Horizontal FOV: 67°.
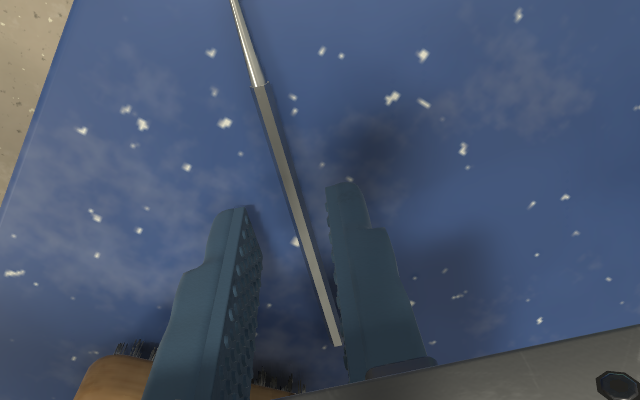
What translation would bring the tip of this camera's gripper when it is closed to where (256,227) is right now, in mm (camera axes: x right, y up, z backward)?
(-13, -2, -13)

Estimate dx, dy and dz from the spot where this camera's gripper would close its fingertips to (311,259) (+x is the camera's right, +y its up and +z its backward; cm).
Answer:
(0.6, -1.4, -1.4)

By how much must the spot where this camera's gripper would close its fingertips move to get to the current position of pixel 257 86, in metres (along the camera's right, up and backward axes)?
(-0.009, 0.040, 0.015)

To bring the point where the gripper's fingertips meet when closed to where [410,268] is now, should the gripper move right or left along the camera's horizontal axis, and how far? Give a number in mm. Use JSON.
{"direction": "right", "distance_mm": 42}

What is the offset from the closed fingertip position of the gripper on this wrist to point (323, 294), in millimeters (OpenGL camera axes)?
(10, -27, -22)

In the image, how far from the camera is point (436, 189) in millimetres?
164

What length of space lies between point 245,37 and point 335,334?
11.3 cm

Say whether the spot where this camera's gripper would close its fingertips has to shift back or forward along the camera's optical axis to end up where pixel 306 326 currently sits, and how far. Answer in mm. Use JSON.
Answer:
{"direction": "forward", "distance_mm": 36}

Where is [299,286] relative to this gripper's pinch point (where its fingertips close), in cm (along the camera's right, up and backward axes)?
(0.1, -2.5, -2.6)

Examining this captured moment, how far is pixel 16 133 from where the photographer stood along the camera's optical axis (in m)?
0.969

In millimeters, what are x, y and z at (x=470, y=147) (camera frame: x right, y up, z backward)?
(49, 17, -157)

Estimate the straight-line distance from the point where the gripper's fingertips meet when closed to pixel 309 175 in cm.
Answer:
1.7

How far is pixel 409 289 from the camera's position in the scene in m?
0.184

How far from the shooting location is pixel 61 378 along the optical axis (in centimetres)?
19.7

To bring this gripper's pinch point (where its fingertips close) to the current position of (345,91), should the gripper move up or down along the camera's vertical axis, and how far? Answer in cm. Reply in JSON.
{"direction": "up", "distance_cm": 4.0}

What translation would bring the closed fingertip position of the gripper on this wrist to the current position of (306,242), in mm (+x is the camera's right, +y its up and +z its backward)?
(4, -7, -10)

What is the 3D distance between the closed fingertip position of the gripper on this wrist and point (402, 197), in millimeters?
39

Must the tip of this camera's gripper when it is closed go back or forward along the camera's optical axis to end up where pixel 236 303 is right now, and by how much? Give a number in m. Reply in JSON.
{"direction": "back", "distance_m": 0.039}
